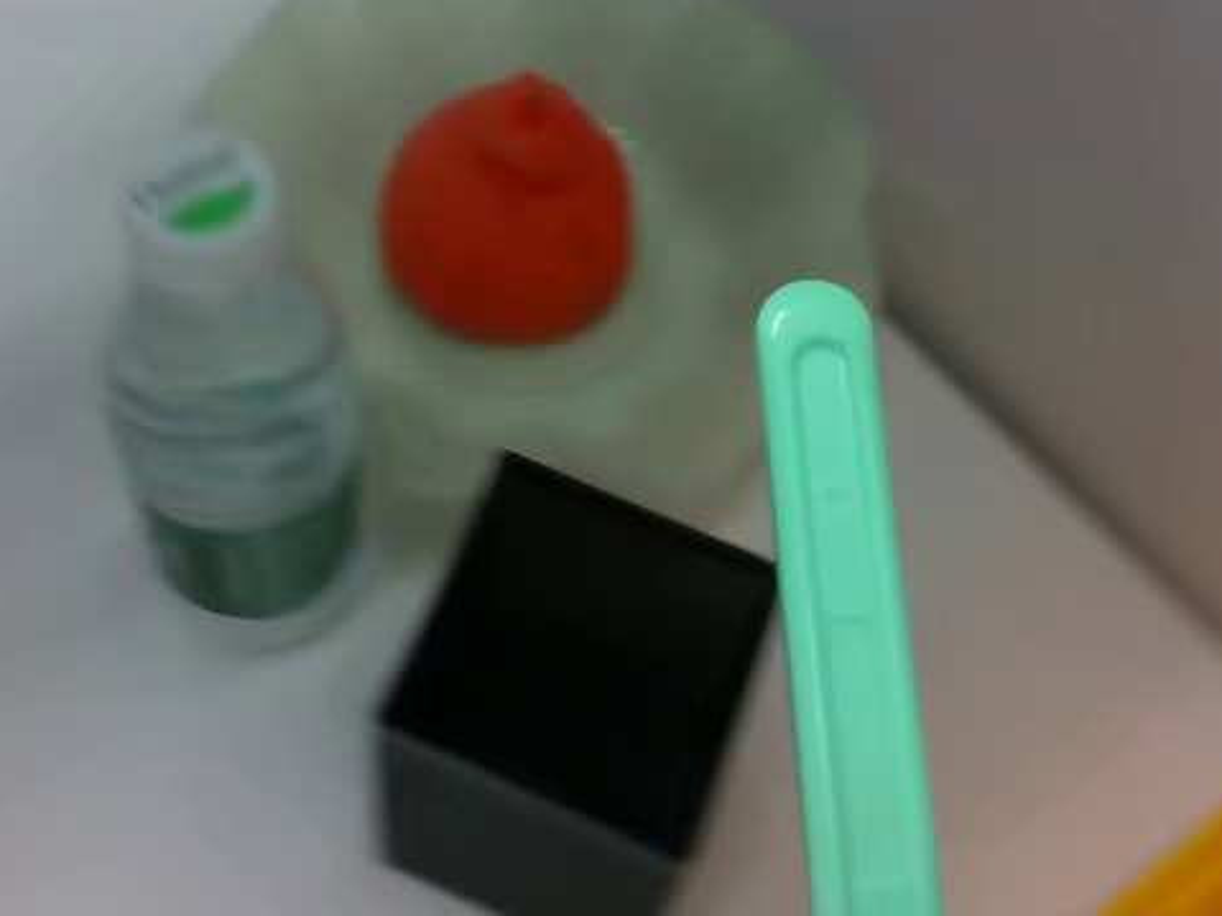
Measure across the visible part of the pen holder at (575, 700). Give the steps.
Physical size ≈ 6.8 cm
Opposite edges: (416, 648), (719, 771)
Size in pixels = √((719 - 416)² + (771 - 648)²) = 327 px
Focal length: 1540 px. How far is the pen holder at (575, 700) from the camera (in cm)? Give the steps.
Depth = focal length · physical size / size in pixels = 1540 · 6.8 / 327 = 32.0 cm
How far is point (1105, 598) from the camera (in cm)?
46.0
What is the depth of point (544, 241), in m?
0.463
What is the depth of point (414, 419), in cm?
47.6
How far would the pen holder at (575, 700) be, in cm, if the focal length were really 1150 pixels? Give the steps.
Depth = focal length · physical size / size in pixels = 1150 · 6.8 / 327 = 23.9 cm
